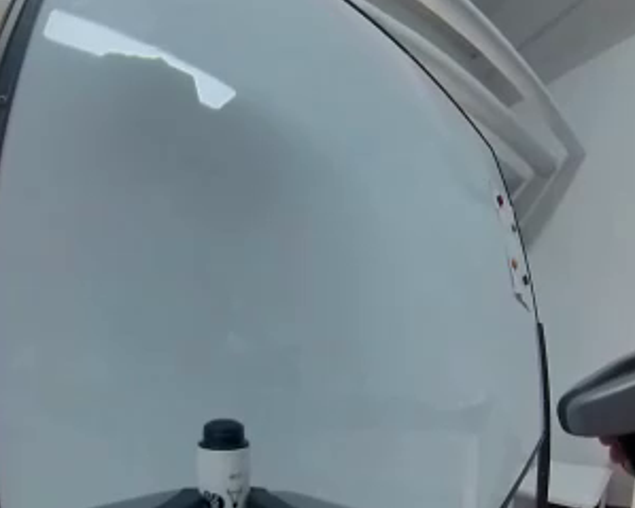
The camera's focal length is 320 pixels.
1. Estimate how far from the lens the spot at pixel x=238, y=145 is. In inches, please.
~8.6 in.
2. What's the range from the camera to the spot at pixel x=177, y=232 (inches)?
~6.3 in.
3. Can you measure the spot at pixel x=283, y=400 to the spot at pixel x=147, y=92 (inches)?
~8.1 in.
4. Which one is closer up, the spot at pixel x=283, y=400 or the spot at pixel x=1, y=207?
The spot at pixel x=1, y=207.
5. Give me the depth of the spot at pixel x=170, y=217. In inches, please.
~6.3 in.
